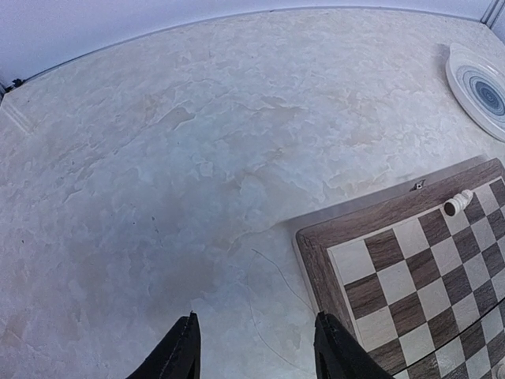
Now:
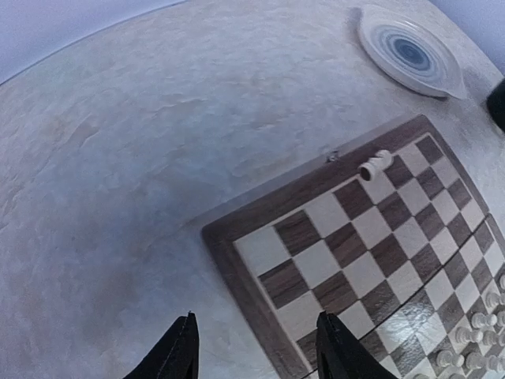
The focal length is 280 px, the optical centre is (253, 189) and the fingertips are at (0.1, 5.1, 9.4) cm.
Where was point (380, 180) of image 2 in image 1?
[460, 215]
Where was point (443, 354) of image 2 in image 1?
out of view
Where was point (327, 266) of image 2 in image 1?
[405, 286]
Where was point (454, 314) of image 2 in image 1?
[500, 351]
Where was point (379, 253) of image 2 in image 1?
[449, 281]
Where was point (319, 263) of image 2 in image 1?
[398, 281]
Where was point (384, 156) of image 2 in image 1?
[467, 195]
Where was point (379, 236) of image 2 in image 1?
[451, 265]
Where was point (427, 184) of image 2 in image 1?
[495, 224]
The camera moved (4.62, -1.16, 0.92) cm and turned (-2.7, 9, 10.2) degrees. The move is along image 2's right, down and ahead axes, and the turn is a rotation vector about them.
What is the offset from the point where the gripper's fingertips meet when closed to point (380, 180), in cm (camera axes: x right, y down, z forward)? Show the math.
In image 1: (460, 215)
Lens distortion: too large to triangulate
Depth by eye ~ 24.6 cm
Right of the camera ~ 12.1 cm
Down from the camera ~ -0.9 cm
From the fingertips = (right, down, depth) - fingertips = (12.1, -0.9, 24.6) - (0.1, 5.1, 9.4) = (12.0, -6.0, 15.2) cm
Is that point where the fingertips would close? no
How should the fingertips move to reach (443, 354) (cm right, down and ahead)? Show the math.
In image 1: out of view, so can't triangulate
Depth by eye ~ 17.9 cm
Right of the camera ~ 17.1 cm
Down from the camera ~ 14.8 cm
From the fingertips = (right, down, depth) - fingertips = (17.1, 14.8, 17.9) - (0.1, 5.1, 9.4) = (17.0, 9.7, 8.5) cm
Is that point where the fingertips would close? no
